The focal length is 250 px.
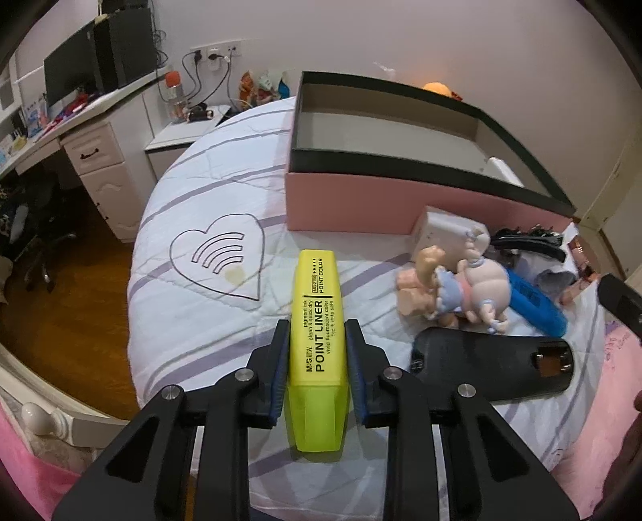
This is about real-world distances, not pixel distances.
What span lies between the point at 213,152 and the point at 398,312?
0.730 feet

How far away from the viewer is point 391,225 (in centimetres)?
16.2

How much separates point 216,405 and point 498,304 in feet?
0.473

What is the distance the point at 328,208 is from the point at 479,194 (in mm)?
105

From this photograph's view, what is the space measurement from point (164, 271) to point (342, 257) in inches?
4.52

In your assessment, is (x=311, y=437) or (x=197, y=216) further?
(x=197, y=216)

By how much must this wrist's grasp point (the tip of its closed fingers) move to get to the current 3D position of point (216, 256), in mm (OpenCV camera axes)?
(-61, -39, 15)

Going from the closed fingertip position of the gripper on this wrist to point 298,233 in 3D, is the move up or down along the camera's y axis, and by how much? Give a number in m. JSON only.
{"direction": "up", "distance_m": 0.055}

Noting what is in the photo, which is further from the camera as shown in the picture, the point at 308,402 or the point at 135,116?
the point at 135,116

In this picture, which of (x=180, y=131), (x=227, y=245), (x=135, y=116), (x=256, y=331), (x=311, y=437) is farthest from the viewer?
(x=180, y=131)

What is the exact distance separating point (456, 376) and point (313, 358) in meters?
0.075

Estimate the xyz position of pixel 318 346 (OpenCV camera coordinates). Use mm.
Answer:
(1, 36, 103)

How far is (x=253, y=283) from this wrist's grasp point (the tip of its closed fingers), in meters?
0.043

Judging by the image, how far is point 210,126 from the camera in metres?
0.846

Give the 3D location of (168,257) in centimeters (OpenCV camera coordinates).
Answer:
(-9.7, -0.5, 14.3)

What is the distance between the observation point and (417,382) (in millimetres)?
71

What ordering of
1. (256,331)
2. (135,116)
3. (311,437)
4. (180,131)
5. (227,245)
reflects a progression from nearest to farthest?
(311,437)
(256,331)
(227,245)
(135,116)
(180,131)

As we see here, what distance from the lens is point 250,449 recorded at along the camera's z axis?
0.284ft

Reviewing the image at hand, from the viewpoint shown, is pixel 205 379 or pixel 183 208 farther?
pixel 183 208

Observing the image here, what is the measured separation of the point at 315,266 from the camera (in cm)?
13.2

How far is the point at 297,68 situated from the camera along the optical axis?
874 mm

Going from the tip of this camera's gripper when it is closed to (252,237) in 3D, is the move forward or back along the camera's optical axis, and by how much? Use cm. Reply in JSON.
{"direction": "forward", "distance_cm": 2.5}

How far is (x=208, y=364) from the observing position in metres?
0.109

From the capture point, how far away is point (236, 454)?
0.046 meters

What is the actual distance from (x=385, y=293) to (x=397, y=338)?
0.028 metres

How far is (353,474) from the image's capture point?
0.266 ft

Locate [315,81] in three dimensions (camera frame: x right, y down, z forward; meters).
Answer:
(0.001, -0.240, 0.261)
